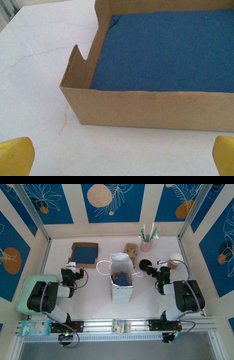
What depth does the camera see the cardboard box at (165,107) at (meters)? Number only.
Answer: 0.135
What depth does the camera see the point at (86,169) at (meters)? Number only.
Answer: 0.157
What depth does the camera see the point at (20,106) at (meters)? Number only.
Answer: 0.213
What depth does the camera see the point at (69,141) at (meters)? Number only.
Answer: 0.175
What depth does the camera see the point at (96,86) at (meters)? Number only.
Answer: 0.209
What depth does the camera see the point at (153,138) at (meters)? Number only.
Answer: 0.164
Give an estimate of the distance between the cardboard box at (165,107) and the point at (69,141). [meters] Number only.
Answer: 0.098
